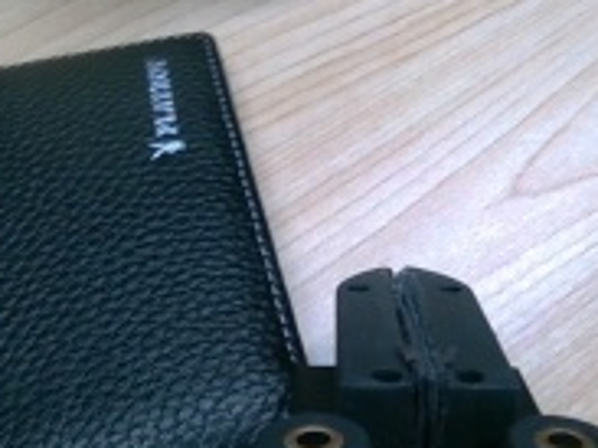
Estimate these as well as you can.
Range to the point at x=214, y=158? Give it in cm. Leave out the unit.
13.8
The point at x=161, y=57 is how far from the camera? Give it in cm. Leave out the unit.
16.0
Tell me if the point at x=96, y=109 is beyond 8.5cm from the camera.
Yep.
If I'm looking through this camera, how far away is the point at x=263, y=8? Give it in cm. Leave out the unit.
18.8
